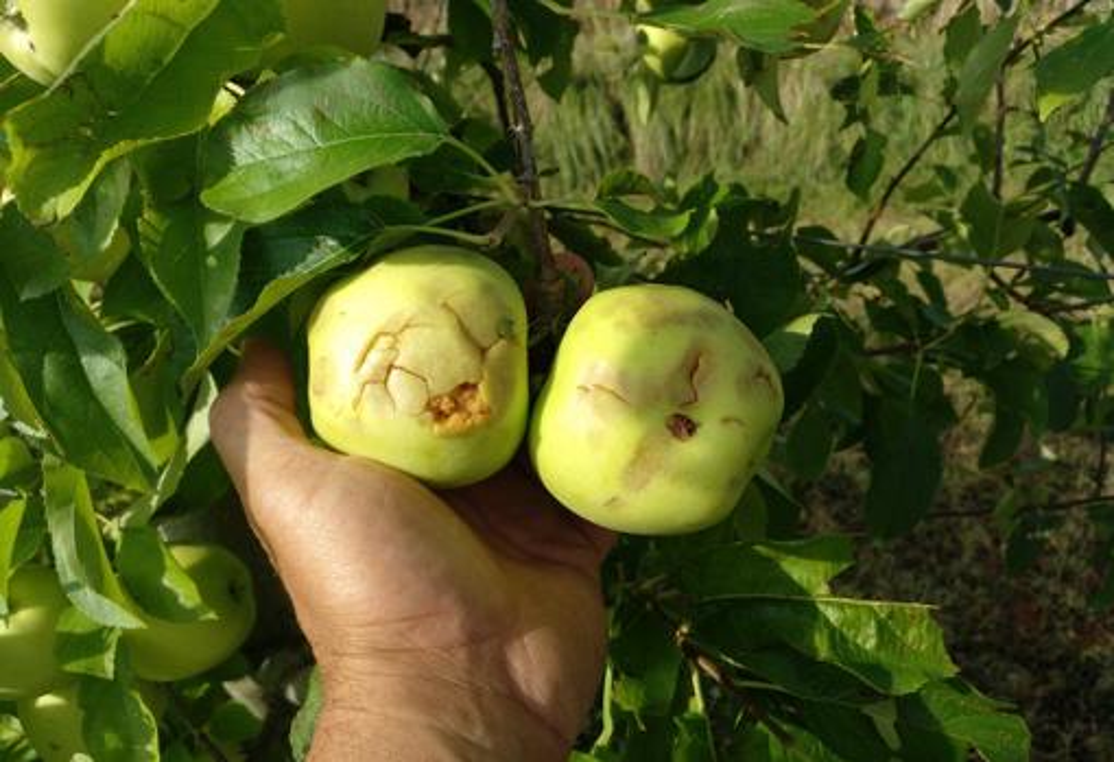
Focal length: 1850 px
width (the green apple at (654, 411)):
7.0 cm
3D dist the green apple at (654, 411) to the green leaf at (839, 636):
9.9 cm
